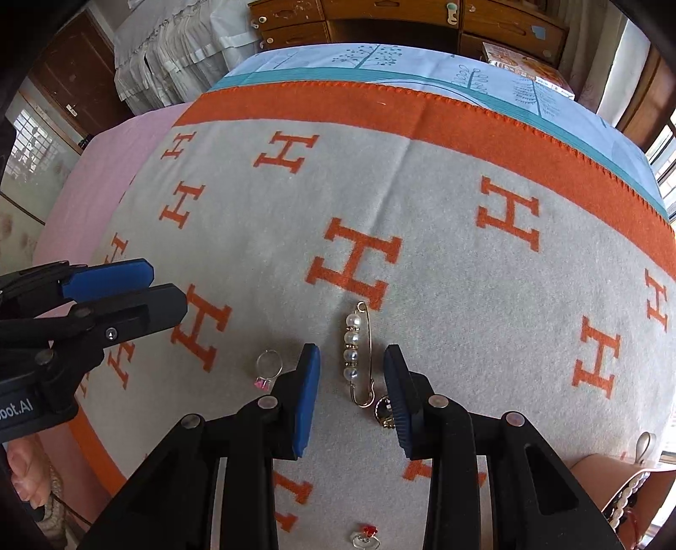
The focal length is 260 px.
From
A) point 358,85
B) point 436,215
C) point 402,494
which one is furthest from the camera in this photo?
point 358,85

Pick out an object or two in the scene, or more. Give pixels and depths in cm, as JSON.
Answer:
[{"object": "grey blanket", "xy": [444, 237], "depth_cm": 14.1}]

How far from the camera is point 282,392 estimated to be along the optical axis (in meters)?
0.085

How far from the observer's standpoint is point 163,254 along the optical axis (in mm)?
174

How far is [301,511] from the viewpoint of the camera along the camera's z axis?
0.108 m

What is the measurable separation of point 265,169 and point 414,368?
17.5 centimetres

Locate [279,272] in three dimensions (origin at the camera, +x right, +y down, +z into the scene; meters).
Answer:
(-0.041, -0.011, 0.150)

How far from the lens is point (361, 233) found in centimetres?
14.9

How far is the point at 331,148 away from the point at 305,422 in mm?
179

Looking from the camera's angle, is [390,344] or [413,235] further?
[413,235]

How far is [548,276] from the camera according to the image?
12.3cm

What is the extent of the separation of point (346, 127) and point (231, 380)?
202 mm

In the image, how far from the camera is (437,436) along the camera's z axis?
0.065 metres

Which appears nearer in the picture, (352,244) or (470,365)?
(470,365)

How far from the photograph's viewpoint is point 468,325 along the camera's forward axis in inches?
4.93

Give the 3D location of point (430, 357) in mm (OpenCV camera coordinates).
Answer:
(41, 34, 124)

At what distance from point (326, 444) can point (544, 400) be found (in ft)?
0.407

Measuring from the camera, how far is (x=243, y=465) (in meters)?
0.051
